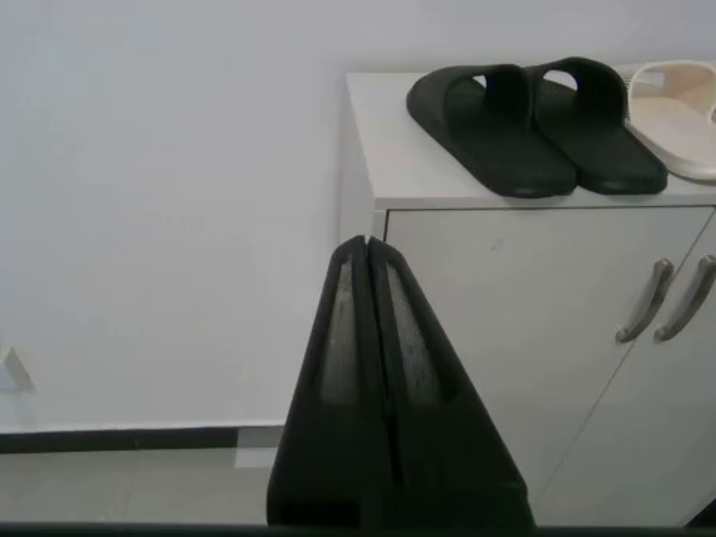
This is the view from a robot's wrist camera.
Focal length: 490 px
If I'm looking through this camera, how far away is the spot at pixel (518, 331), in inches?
about 15.2 inches
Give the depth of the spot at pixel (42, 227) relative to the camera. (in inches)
about 21.6 inches
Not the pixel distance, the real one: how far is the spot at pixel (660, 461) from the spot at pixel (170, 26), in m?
about 0.683 metres
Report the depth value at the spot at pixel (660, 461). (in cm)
about 55.5 centimetres
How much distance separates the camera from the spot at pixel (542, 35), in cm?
about 50.6 centimetres
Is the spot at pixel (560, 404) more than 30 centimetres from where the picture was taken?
yes
